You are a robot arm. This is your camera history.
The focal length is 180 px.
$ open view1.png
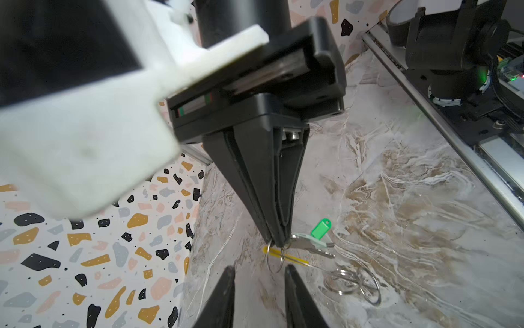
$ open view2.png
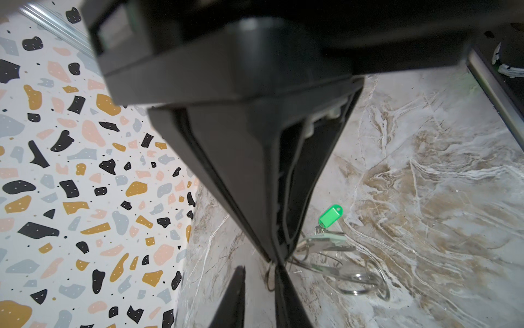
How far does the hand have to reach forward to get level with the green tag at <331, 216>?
Around 0.200 m

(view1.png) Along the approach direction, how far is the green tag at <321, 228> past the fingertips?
Around 0.217 m

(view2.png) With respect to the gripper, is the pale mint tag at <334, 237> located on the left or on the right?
Right

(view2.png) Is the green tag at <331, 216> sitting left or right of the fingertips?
Right

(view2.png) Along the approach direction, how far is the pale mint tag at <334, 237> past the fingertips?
Around 0.176 m

